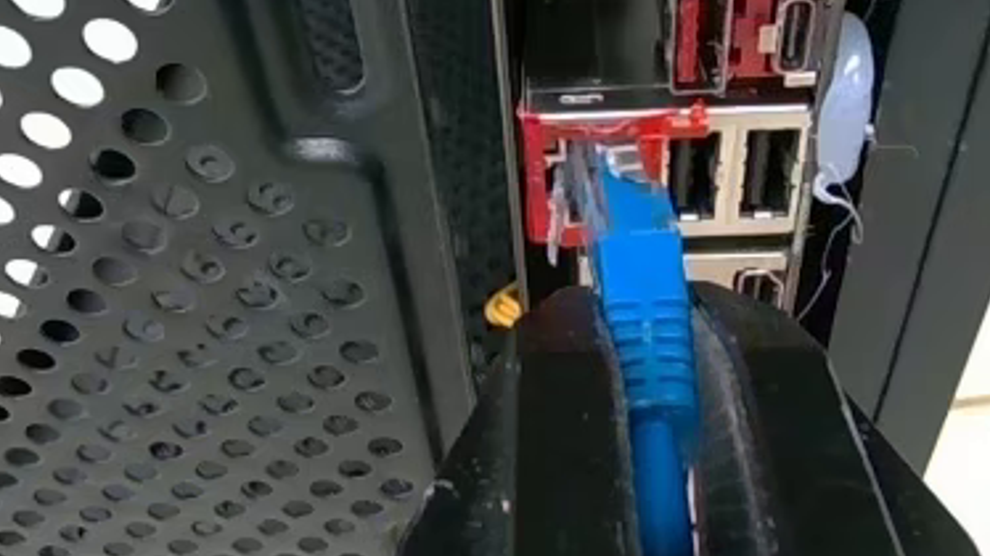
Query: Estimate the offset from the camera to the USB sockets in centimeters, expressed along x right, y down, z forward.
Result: (2.6, -0.7, 12.0)
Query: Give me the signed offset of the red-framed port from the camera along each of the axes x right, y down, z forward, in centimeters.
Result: (0.1, -0.6, 11.9)
